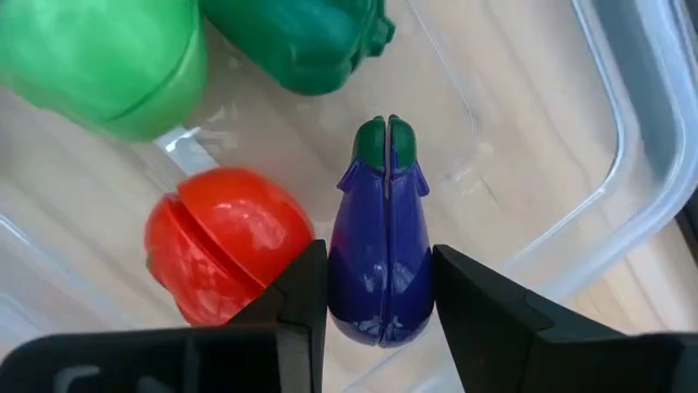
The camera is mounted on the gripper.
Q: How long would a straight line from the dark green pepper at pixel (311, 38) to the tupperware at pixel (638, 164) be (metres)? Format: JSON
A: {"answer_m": 0.184}
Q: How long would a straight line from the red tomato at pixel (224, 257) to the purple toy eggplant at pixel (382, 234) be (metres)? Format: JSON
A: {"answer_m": 0.045}
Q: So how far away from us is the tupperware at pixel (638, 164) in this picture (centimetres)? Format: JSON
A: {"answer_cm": 18.3}
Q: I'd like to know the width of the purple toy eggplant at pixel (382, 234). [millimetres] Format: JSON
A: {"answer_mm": 27}
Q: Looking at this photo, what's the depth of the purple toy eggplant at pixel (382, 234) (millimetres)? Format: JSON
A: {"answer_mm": 96}
